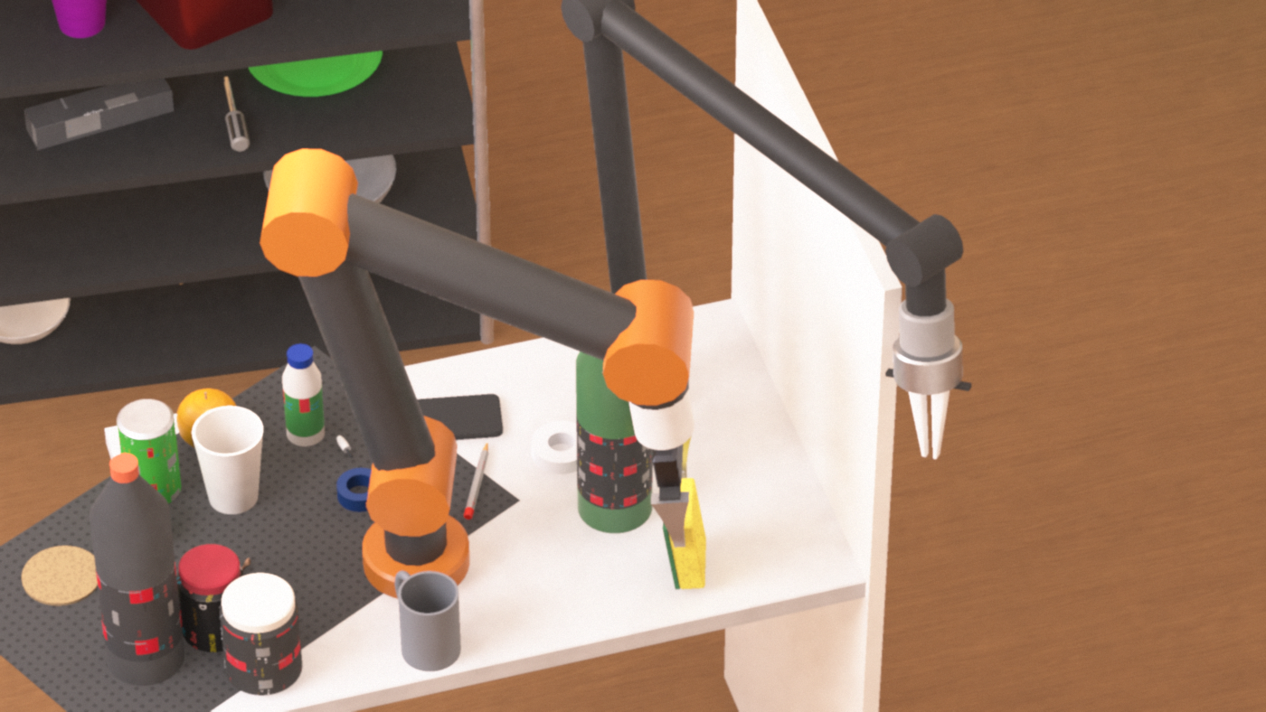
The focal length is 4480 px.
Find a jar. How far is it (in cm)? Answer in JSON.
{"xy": [260, 634], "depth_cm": 495.9}
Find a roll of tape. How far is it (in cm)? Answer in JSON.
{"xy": [350, 482], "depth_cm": 525.8}
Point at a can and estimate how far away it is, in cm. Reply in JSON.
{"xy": [152, 444], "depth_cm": 516.6}
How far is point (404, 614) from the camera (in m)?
5.01
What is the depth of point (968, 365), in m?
6.43
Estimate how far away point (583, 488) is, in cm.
518.8
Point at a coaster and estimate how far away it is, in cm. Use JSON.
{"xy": [60, 576], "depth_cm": 515.9}
